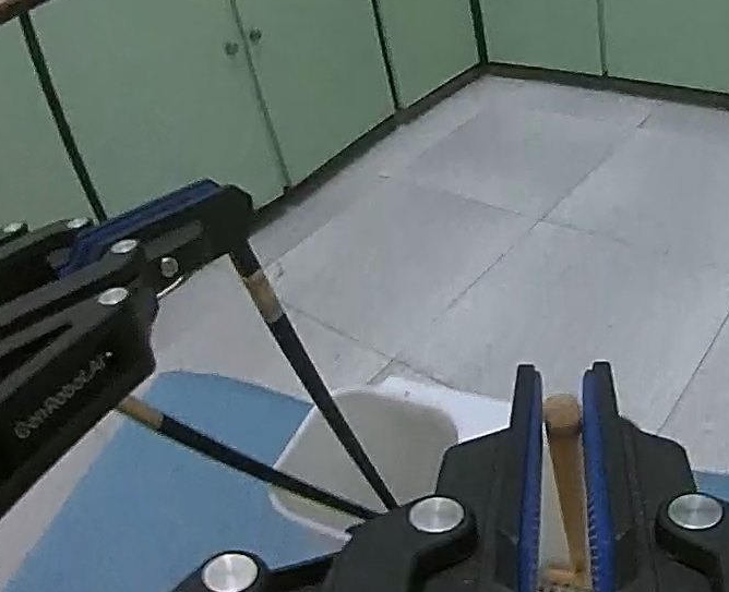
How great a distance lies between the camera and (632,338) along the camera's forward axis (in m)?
1.107

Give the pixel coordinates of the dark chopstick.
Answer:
(321,397)

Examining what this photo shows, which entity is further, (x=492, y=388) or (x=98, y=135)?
(x=98, y=135)

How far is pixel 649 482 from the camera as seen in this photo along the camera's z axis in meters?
0.082

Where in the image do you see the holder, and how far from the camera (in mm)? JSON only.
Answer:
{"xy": [386, 435], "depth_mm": 305}

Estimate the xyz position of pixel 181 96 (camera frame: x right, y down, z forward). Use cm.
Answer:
(-44.3, -43.8, 147.5)

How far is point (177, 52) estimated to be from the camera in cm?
142.8

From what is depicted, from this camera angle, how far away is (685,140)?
155.7 centimetres

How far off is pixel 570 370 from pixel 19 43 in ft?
4.103

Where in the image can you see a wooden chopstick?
(563, 484)

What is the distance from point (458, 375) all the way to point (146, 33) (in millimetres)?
985

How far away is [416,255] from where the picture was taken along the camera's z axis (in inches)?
58.32

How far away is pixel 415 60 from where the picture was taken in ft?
6.423

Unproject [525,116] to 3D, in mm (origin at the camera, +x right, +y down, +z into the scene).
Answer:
(464, -529, 1879)

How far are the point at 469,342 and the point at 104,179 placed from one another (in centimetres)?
87.8

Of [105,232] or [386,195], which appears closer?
[105,232]

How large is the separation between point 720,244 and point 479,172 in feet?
2.192

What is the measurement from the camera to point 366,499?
1.000 feet

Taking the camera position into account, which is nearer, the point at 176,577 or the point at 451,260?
the point at 176,577

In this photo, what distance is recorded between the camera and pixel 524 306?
125.5 centimetres
